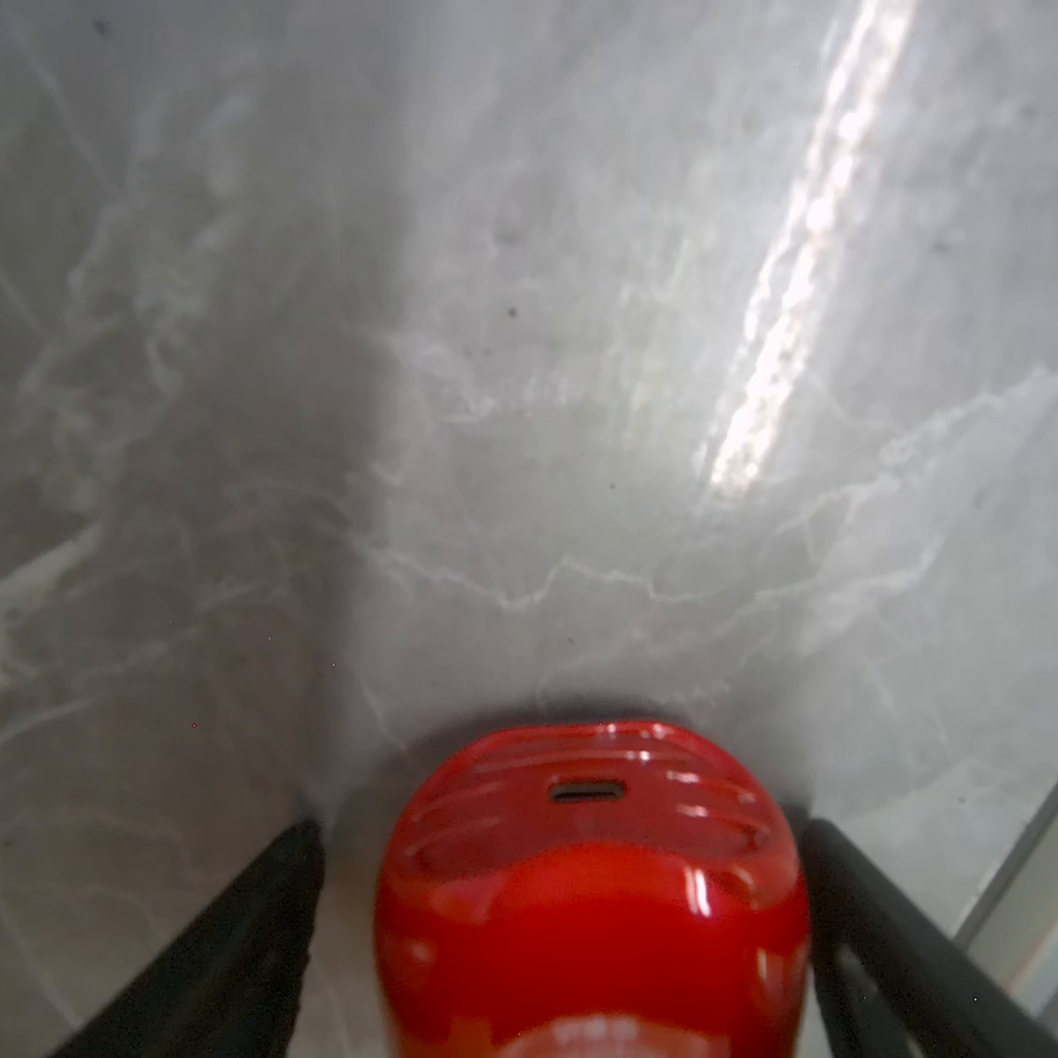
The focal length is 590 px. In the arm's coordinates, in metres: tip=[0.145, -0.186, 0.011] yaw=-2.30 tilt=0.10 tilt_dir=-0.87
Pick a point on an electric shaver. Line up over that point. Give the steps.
Electric shaver: at (590, 879)
Where the gripper would land: (562, 845)
Gap right in the picture ≈ 0.003 m
Gap up in the picture ≈ 0.024 m, after correcting for the viewing angle (in raw pixels, the point is below the landing spot)
Picture right, in the arm's axes = (cos(yaw), sin(yaw)) = (cos(-2.30), sin(-2.30)) = (-0.666, -0.746)
Picture up, in the arm's axes = (-sin(yaw), cos(yaw)) = (0.746, -0.666)
Move = gap right × picture right + gap up × picture up = 0.003 × (-0.666, -0.746) + 0.024 × (0.746, -0.666) = (0.016, -0.018) m
Goal = tip + move = (0.145, -0.186) + (0.016, -0.018) = (0.161, -0.204) m
Length of the move = √(0.016² + (-0.018)²) = 0.024 m
Lined up to begin with (within 0.02 m)? 0.024 ≥ 0.02, so no
